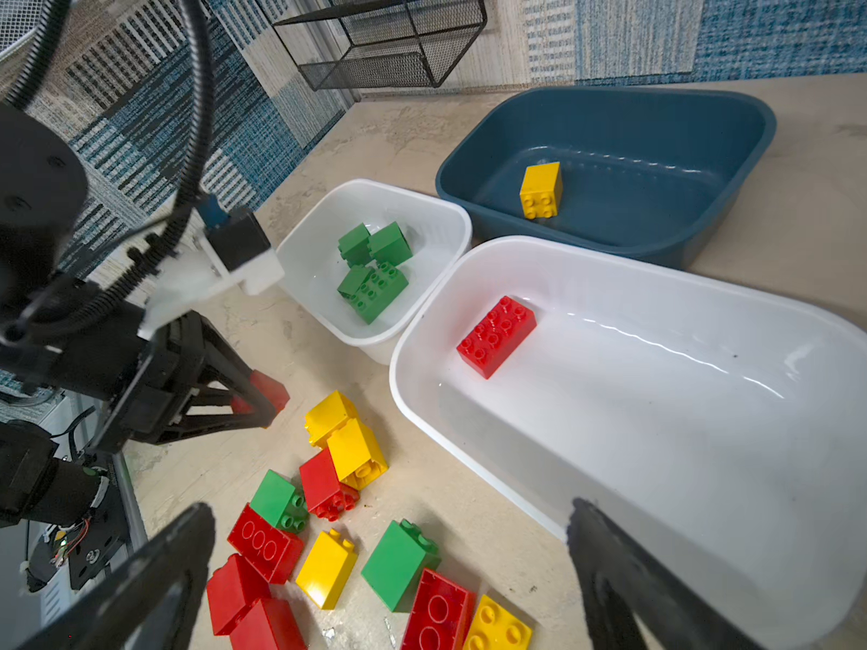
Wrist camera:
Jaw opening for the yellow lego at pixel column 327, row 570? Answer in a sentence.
The estimated width of the yellow lego at pixel column 327, row 570 is 3.5 cm.
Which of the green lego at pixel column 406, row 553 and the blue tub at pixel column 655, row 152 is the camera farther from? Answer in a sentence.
Looking at the green lego at pixel column 406, row 553 and the blue tub at pixel column 655, row 152, the one further back is the blue tub.
